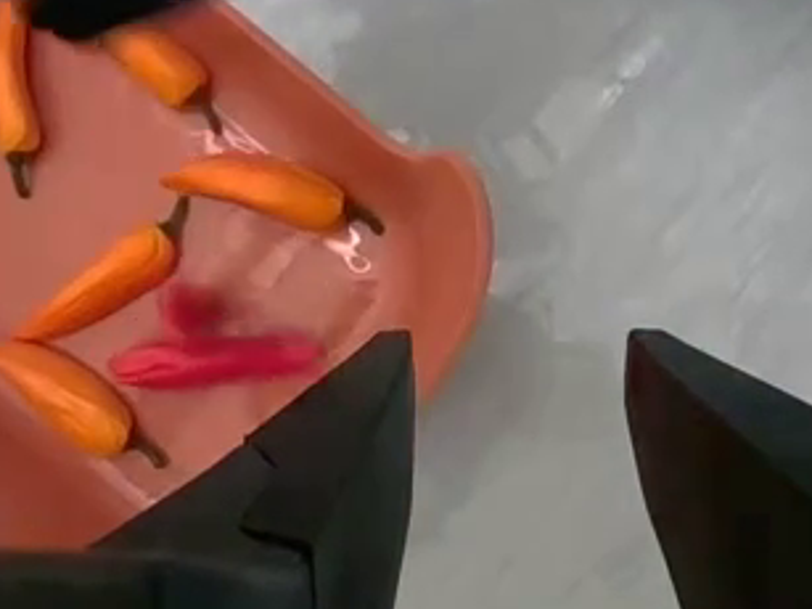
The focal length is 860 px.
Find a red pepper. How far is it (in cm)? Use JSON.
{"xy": [197, 361], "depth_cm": 24.6}
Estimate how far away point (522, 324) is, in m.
0.257
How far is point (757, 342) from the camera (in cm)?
25.7
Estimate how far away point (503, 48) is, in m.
0.264
